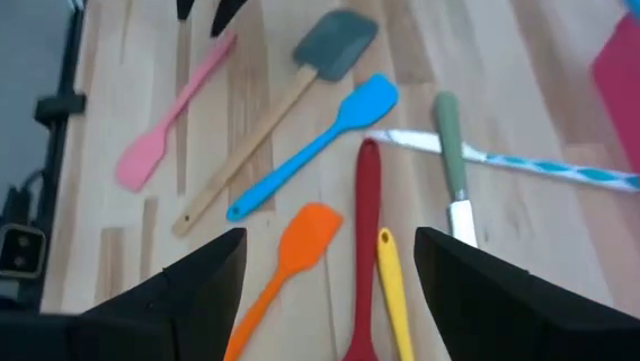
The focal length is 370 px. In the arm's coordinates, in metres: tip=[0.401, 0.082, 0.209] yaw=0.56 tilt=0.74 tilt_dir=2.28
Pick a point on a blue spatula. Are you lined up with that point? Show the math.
Blue spatula: pixel (366, 105)
Where the gripper would land if lowered straight down: (344, 291)
Gap right in the image ≈ 0.030 m
Gap up in the image ≈ 0.175 m
Image right, in the arm's axes = (cos(yaw), sin(yaw)) = (cos(0.56), sin(0.56)) = (0.847, 0.531)
Image up, in the arm's axes = (-sin(yaw), cos(yaw)) = (-0.531, 0.847)
Move = gap right · image right + gap up · image up = 0.030 · (0.847, 0.531) + 0.175 · (-0.531, 0.847) = (-0.068, 0.164) m
New position = tip + move = (0.401, 0.082) + (-0.068, 0.164) = (0.333, 0.246) m
Length of the move = √((-0.068)² + 0.164²) = 0.178 m
Lined up (within 0.02 m)? 0.178 ≥ 0.02, so no
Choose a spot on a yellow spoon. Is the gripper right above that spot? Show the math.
Yellow spoon: pixel (389, 262)
Where the gripper would land if lowered straight down: (344, 291)
Gap right in the image ≈ 0.039 m
Gap up in the image ≈ 0.023 m
Image right, in the arm's axes = (cos(yaw), sin(yaw)) = (cos(0.56), sin(0.56)) = (0.847, 0.531)
Image up, in the arm's axes = (-sin(yaw), cos(yaw)) = (-0.531, 0.847)
Move = gap right · image right + gap up · image up = 0.039 · (0.847, 0.531) + 0.023 · (-0.531, 0.847) = (0.021, 0.040) m
New position = tip + move = (0.401, 0.082) + (0.021, 0.040) = (0.422, 0.122) m
Length of the move = √(0.021² + 0.040²) = 0.045 m
Lined up (within 0.02 m)? 0.045 ≥ 0.02, so no
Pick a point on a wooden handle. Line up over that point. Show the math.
Wooden handle: pixel (305, 76)
Where the gripper would land if lowered straight down: (344, 291)
Gap right in the image ≈ -0.031 m
Gap up in the image ≈ 0.216 m
Image right, in the arm's axes = (cos(yaw), sin(yaw)) = (cos(0.56), sin(0.56)) = (0.847, 0.531)
Image up, in the arm's axes = (-sin(yaw), cos(yaw)) = (-0.531, 0.847)
Move = gap right · image right + gap up · image up = -0.031 · (0.847, 0.531) + 0.216 · (-0.531, 0.847) = (-0.141, 0.166) m
New position = tip + move = (0.401, 0.082) + (-0.141, 0.166) = (0.260, 0.248) m
Length of the move = √((-0.141)² + 0.166²) = 0.218 m
Already lined up (within 0.02 m)? 0.218 ≥ 0.02, so no
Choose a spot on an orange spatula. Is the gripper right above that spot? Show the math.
Orange spatula: pixel (309, 234)
Where the gripper would land if lowered straight down: (344, 291)
Gap right in the image ≈ -0.029 m
Gap up in the image ≈ 0.049 m
Image right, in the arm's axes = (cos(yaw), sin(yaw)) = (cos(0.56), sin(0.56)) = (0.847, 0.531)
Image up, in the arm's axes = (-sin(yaw), cos(yaw)) = (-0.531, 0.847)
Move = gap right · image right + gap up · image up = -0.029 · (0.847, 0.531) + 0.049 · (-0.531, 0.847) = (-0.051, 0.026) m
New position = tip + move = (0.401, 0.082) + (-0.051, 0.026) = (0.350, 0.108) m
Length of the move = √((-0.051)² + 0.026²) = 0.057 m
Lined up (within 0.02 m)? 0.057 ≥ 0.02, so no
